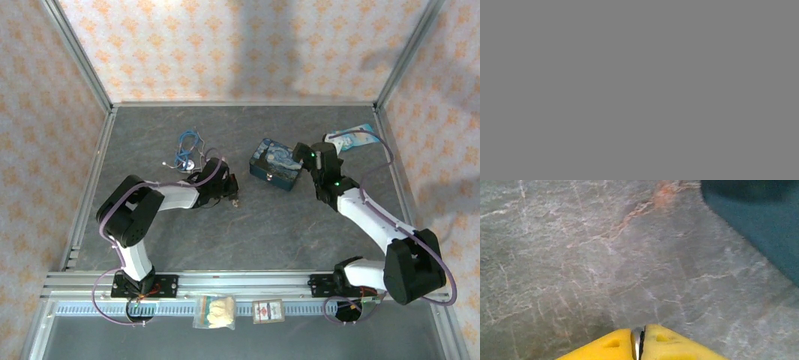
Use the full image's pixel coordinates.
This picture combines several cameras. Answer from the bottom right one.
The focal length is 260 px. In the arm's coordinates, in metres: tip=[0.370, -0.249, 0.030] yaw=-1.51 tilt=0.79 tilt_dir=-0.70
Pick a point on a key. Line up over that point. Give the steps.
Key: at (638, 341)
Spot straight below the gripper: (618, 331)
Gap right in the picture ≈ -0.010 m (as if seen from straight overhead; perspective puts the point's pixel right of the landing spot)
Gap up in the picture ≈ 0.004 m
Picture right, in the arm's axes = (cos(yaw), sin(yaw)) = (cos(-1.51), sin(-1.51)) = (0.061, -0.998)
Picture up, in the arm's axes = (-sin(yaw), cos(yaw)) = (0.998, 0.061)
Move = gap right × picture right + gap up × picture up = -0.010 × (0.061, -0.998) + 0.004 × (0.998, 0.061) = (0.003, 0.010) m
New position = tip + move = (0.370, -0.249) + (0.003, 0.010) = (0.373, -0.239) m
Distance to move = √(0.003² + 0.010²) = 0.010 m
Lined up already (within 0.02 m)? 0.010 < 0.02, so yes
